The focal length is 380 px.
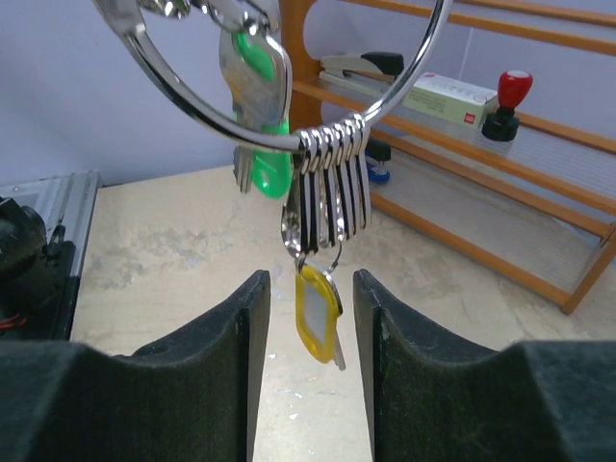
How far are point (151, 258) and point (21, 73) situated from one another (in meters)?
0.343

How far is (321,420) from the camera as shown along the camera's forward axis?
1.227ft

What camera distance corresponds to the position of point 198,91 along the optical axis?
647mm

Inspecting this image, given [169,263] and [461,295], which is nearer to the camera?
[461,295]

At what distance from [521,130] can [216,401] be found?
538 millimetres

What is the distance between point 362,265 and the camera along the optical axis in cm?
52.5

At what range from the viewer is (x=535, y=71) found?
604 mm

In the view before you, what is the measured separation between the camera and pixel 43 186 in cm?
66.2

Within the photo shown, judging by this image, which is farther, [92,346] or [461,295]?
[461,295]

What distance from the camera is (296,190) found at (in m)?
0.123

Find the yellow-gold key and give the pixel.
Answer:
(317,312)

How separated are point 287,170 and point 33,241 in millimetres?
416

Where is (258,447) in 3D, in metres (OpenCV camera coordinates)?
(-0.053, 0.200, 0.356)

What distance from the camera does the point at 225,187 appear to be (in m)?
0.662

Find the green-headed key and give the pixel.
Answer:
(261,96)

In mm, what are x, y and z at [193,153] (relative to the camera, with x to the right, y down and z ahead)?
(-229, -157, 717)

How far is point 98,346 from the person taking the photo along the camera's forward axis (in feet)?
1.428

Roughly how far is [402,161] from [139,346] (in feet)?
1.748

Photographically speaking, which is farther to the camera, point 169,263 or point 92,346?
point 169,263
